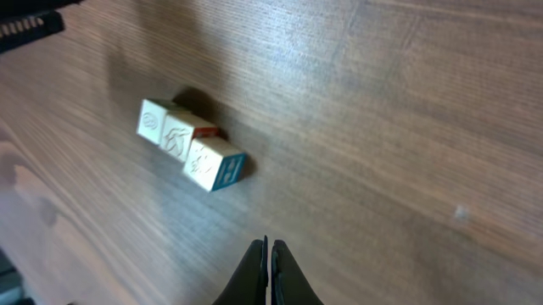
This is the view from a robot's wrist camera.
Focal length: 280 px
**distance the surface at (423, 228) and the surface at (153, 215)
(Unit: metres) Tell me briefly.**
Estimated: 0.239 m.

**distance the surface at (257, 214) and the surface at (43, 169)
(Unit: metres) Tell me briefly.**
Estimated: 0.342 m.

**distance the surface at (15, 44) and the surface at (282, 155)
(Unit: metres) Tell me briefly.**
Estimated: 0.238 m.

